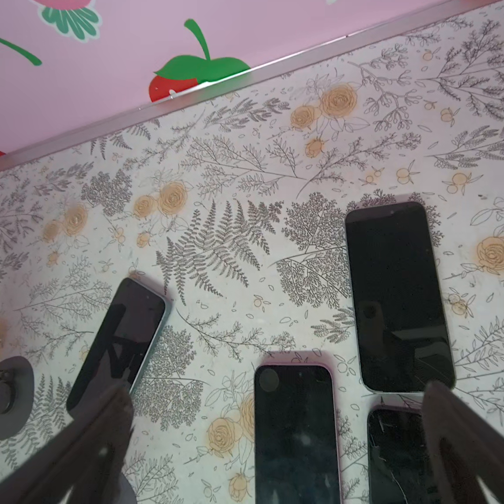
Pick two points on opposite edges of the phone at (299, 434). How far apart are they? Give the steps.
Actual size ≈ 6.9 cm
Opposite edges: (255, 435), (336, 434)
Apparent size = √((336 − 255)² + (435 − 434)²) = 81 px
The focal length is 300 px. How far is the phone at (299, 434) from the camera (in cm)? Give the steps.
Distance = focal length × actual size / apparent size = 300 × 6.9 / 81 = 25.6 cm
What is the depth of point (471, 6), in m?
0.312
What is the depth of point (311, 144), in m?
0.322
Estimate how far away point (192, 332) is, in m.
0.308
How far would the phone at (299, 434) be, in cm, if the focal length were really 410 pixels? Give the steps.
Distance = focal length × actual size / apparent size = 410 × 6.9 / 81 = 34.9 cm
